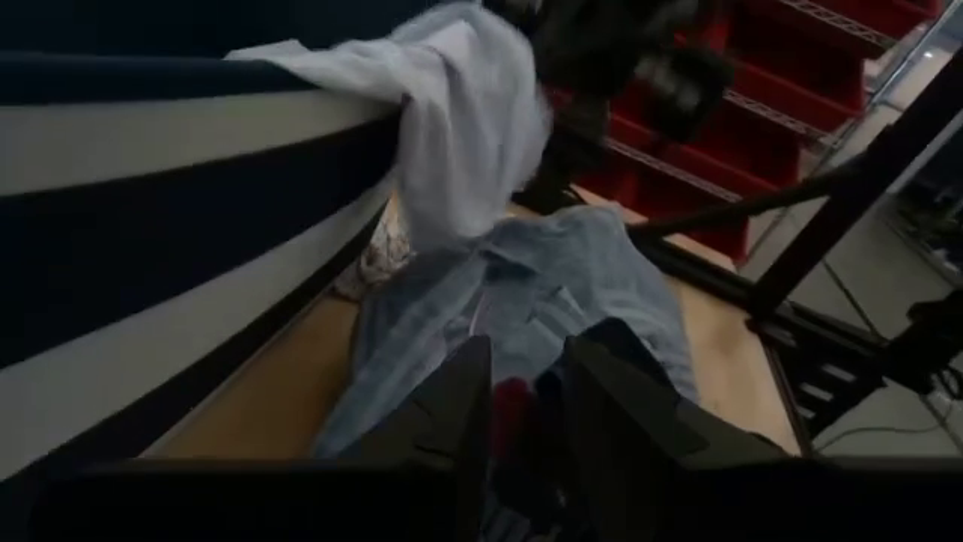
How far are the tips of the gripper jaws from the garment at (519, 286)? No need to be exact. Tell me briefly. Roughly 257 mm.
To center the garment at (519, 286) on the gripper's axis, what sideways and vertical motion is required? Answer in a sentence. Move the gripper 15 mm to the right and 77 mm down.
